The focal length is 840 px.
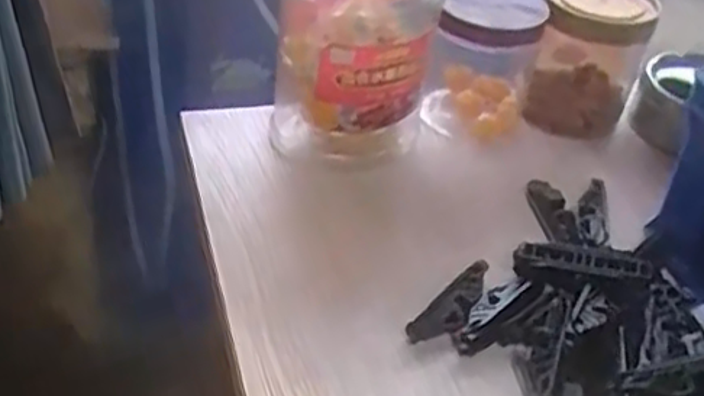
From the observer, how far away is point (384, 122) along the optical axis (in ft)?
2.023

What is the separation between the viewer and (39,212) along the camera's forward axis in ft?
4.289

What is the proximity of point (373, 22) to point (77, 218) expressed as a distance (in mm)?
865

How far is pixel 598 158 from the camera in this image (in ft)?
2.234

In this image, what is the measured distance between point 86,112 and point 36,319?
556 millimetres

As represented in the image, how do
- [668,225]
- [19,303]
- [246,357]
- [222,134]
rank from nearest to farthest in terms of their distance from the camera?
1. [246,357]
2. [668,225]
3. [222,134]
4. [19,303]

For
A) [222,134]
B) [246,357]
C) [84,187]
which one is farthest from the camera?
[84,187]

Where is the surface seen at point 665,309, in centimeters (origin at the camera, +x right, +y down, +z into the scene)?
(18.0, 6.4, 50.6)

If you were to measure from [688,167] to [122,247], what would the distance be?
1.007 m

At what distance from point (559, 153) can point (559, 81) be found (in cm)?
7.6

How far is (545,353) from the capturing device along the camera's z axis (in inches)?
18.95

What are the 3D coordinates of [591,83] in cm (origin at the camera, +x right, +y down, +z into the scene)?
(19.8, -9.5, 71.6)

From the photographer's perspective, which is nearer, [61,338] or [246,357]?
[246,357]

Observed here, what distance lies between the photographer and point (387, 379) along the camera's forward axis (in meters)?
0.481

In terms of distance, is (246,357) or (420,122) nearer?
(246,357)

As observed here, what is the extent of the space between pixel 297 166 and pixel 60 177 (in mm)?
724

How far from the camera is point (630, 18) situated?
65.4 cm

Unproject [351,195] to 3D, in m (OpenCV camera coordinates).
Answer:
(-0.001, -0.002, 0.588)

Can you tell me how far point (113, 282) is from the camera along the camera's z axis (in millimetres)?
1413

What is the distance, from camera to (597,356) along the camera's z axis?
1.631 ft

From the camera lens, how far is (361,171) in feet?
1.967

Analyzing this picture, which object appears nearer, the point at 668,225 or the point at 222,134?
the point at 668,225

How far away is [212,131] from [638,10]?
335 millimetres
